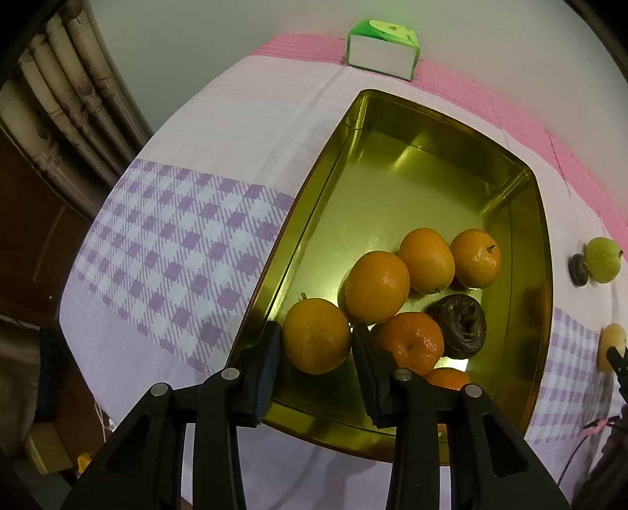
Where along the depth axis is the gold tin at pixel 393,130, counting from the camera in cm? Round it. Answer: 19 centimetres
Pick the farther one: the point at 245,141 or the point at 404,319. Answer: the point at 245,141
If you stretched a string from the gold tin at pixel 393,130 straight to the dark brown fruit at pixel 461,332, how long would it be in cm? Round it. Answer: 18 centimetres
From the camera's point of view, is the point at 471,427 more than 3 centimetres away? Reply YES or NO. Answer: YES
